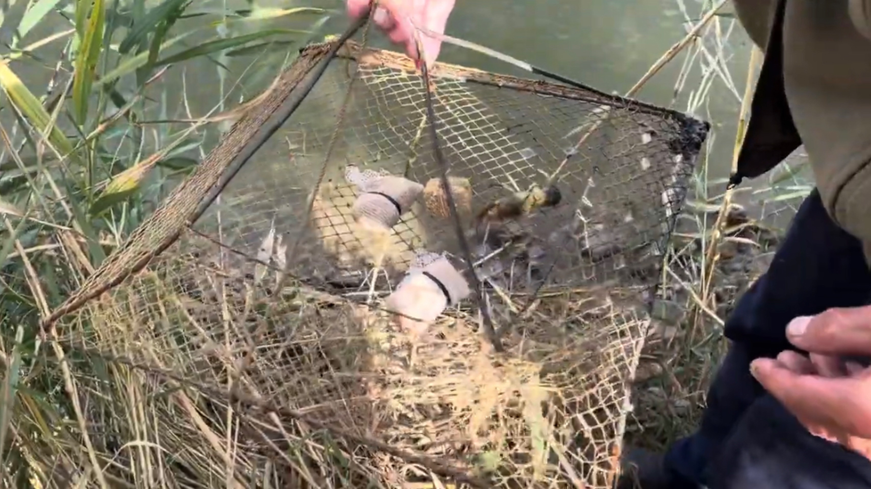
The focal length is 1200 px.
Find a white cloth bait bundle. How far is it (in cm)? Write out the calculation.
Location: (427, 290)
Opposite edges: (397, 318), (453, 267)
Apparent size = √((453 − 397)² + (318 − 267)²) = 76 px
Real size ≈ 8.7 cm
Distance from the camera = focal length × real size ÷ apparent size = 1200 × 8.7 ÷ 76 = 137.4 cm
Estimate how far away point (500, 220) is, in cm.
151.3
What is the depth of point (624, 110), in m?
1.348
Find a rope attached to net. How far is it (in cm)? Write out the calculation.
Location: (451, 205)
Opposite edges: (414, 40), (493, 349)
Apparent size = √((493 − 414)² + (349 − 40)²) = 319 px
Real size ≈ 31.5 cm
Distance from the camera = focal length × real size ÷ apparent size = 1200 × 31.5 ÷ 319 = 118.5 cm
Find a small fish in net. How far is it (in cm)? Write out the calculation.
Location: (521, 204)
Opposite edges: (477, 217), (560, 192)
Apparent size = √((560 − 477)² + (217 − 192)²) = 87 px
Real size ≈ 10.9 cm
Distance from the camera = focal length × real size ÷ apparent size = 1200 × 10.9 ÷ 87 = 150.3 cm
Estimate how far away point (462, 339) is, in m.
1.314
